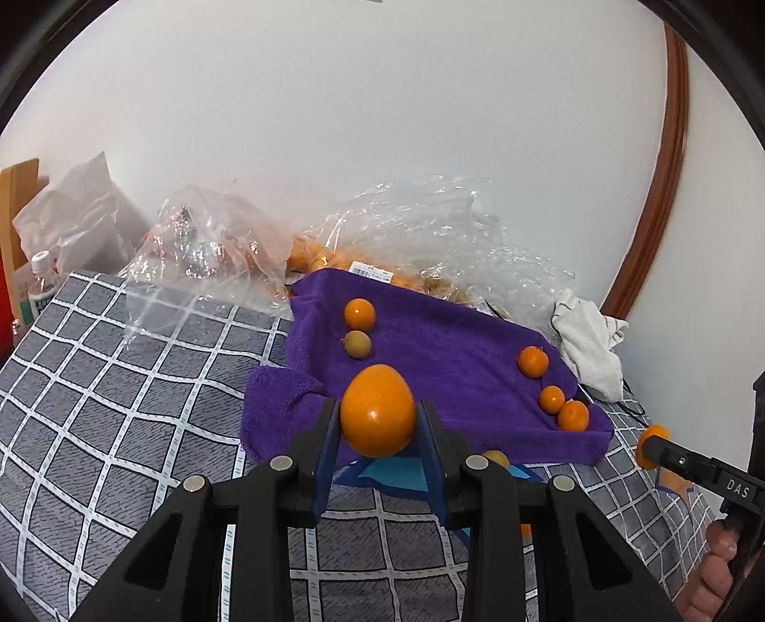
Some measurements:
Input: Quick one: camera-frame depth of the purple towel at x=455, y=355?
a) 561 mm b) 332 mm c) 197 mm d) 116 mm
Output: b)
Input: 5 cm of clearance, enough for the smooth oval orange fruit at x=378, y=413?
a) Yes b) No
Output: a)
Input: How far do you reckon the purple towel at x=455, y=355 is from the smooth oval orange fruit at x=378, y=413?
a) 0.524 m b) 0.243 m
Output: b)
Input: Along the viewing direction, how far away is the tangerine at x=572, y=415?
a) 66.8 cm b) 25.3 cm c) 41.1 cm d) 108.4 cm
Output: b)
